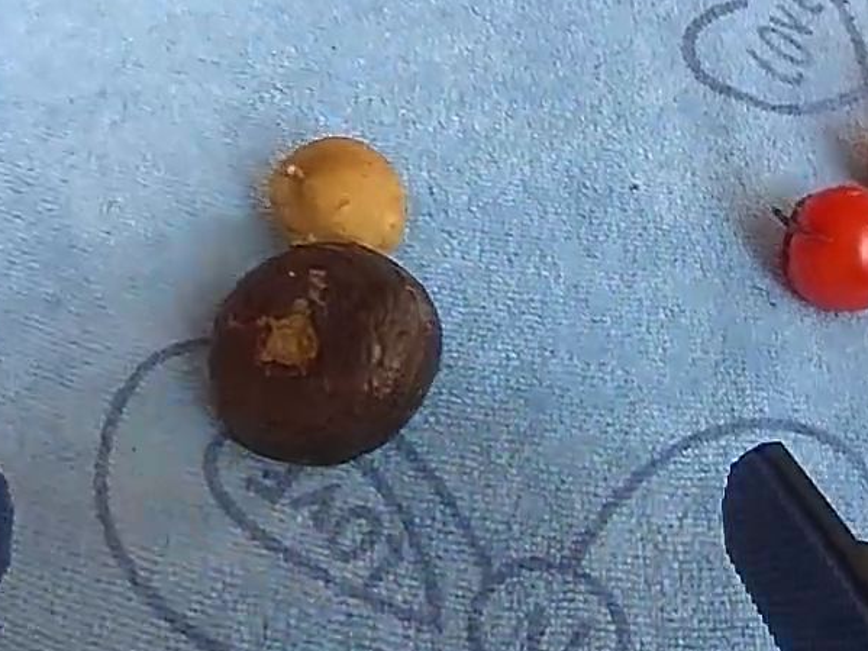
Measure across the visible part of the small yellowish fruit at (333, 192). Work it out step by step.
Real size ≈ 2.8 cm
Opposite edges: (264, 185), (406, 200)
Apparent size = √((406 - 264)² + (200 - 185)²) = 143 px
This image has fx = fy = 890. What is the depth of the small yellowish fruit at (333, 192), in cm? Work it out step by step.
Distance from the camera = focal length · real size / apparent size = 890 · 2.8 / 143 = 17.4 cm
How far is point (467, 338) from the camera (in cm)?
17.2
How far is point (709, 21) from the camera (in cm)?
23.5
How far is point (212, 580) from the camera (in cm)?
13.9
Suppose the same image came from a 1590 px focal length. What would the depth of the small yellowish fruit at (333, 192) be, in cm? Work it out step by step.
Distance from the camera = focal length · real size / apparent size = 1590 · 2.8 / 143 = 31.1 cm
